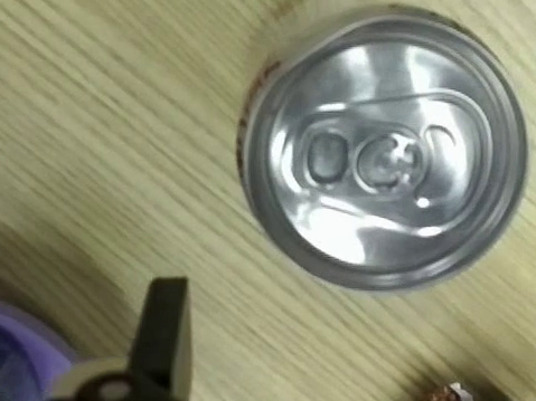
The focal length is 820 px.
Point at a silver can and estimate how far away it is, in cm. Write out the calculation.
Pixel: (381, 156)
Opposite edges: (239, 126), (526, 168)
Size in pixels = √((526 − 239)² + (168 − 126)²) = 290 px
Real size ≈ 5.6 cm
Distance = focal length × real size ÷ size in pixels = 820 × 5.6 ÷ 290 = 15.8 cm
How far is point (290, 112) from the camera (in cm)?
15.6
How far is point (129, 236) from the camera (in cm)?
27.0
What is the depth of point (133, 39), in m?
0.25
